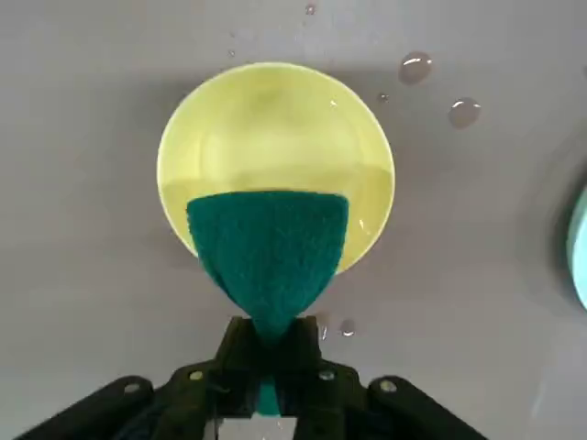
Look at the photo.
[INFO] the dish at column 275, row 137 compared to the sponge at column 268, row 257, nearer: sponge
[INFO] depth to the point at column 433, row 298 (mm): 260
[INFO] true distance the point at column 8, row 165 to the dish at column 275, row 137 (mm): 176
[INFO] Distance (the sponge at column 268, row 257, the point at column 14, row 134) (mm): 202
